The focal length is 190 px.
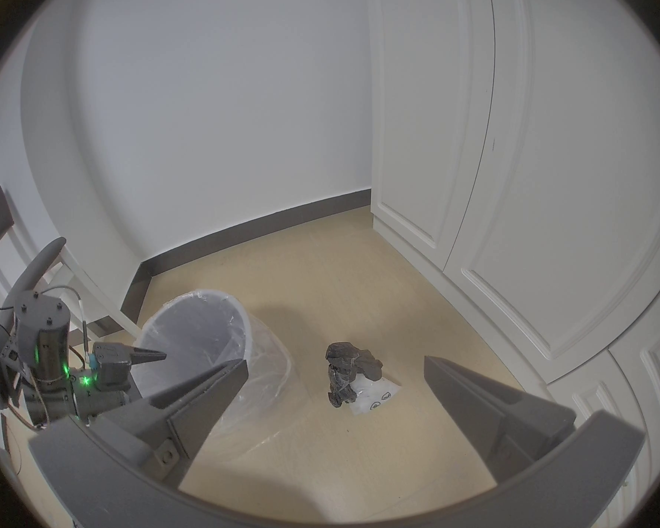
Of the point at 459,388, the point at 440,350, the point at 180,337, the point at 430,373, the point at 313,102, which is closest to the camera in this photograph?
the point at 459,388

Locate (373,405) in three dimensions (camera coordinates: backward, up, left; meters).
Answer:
(-0.330, -0.286, -0.087)

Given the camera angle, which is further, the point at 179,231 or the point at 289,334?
the point at 179,231

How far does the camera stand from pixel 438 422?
0.994 ft

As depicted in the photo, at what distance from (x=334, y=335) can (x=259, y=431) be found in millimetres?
296

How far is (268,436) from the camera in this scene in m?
0.314

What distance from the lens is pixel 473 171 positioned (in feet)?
1.024

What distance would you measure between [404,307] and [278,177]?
2.250 ft

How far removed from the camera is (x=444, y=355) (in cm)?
41.4

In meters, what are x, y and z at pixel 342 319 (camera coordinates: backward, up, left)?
(-0.526, -0.156, -0.034)

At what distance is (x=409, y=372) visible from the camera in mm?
399

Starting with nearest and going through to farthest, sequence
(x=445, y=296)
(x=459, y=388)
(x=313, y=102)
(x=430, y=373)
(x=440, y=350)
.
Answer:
(x=459, y=388)
(x=430, y=373)
(x=440, y=350)
(x=445, y=296)
(x=313, y=102)

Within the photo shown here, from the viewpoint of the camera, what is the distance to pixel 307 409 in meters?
0.359

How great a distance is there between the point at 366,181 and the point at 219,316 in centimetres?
87.5

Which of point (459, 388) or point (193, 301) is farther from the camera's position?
point (193, 301)

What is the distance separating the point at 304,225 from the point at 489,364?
2.894 ft

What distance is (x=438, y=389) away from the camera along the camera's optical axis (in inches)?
2.91

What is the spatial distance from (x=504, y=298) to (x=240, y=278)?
0.800 meters

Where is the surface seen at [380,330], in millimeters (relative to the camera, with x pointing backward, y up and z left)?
(-491, -178, -135)

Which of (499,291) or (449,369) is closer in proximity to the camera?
(449,369)

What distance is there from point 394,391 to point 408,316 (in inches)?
8.69

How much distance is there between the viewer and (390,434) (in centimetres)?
30.3

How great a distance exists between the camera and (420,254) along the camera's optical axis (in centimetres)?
59.1
